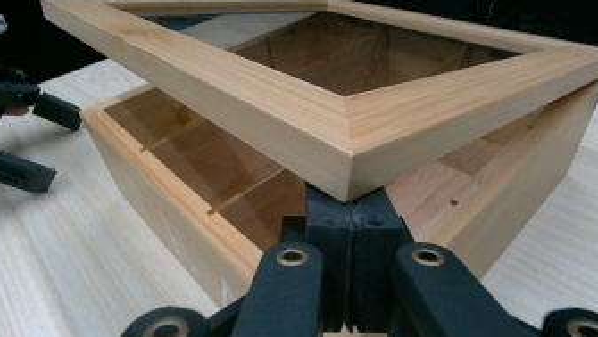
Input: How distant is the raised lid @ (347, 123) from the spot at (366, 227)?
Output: Roughly 1.1 in.
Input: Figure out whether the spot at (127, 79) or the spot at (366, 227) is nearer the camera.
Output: The spot at (366, 227).
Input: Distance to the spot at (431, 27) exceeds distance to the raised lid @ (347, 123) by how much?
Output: Roughly 7.4 in.
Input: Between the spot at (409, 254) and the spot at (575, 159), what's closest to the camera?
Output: The spot at (409, 254).
